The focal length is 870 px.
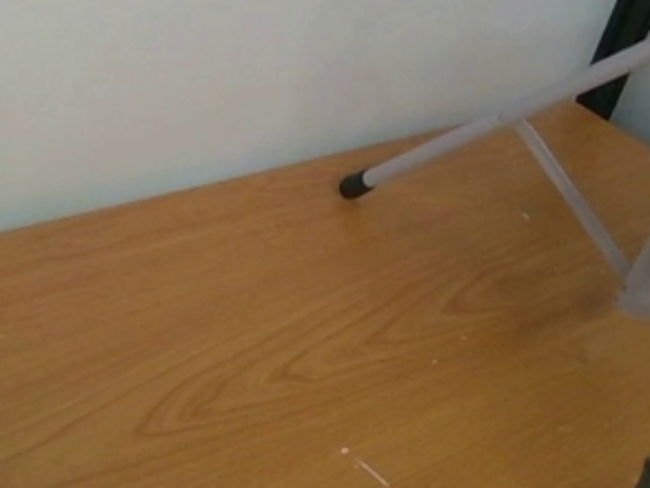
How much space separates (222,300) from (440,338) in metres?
0.146

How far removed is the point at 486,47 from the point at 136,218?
37.2 centimetres

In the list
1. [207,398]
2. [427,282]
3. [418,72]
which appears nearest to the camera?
[207,398]

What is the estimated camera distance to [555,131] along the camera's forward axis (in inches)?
33.86

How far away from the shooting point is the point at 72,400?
489 millimetres

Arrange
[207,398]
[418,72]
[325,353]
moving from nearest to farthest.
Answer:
[207,398], [325,353], [418,72]

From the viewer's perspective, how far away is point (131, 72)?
58.3 cm

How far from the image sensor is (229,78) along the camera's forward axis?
2.098ft

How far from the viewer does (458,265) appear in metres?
0.666

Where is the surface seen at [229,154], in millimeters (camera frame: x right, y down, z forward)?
(-77, -72, 686)

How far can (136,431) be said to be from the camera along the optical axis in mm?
483

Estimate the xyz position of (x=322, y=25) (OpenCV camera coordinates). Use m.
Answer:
(-0.003, -0.168, 0.666)

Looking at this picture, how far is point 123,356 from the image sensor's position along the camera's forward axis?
0.525 meters

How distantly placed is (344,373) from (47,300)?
195 millimetres

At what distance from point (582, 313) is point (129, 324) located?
32.1 centimetres

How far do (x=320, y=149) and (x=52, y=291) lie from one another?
0.285 m

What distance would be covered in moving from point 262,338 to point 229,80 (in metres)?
0.200

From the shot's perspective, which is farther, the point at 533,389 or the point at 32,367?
the point at 533,389

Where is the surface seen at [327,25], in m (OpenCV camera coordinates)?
(0.001, -0.169, 0.669)

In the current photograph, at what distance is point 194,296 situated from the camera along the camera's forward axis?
58.0cm

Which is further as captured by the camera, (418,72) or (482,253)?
(418,72)

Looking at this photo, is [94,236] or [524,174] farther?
[524,174]

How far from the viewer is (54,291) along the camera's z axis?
0.555 metres
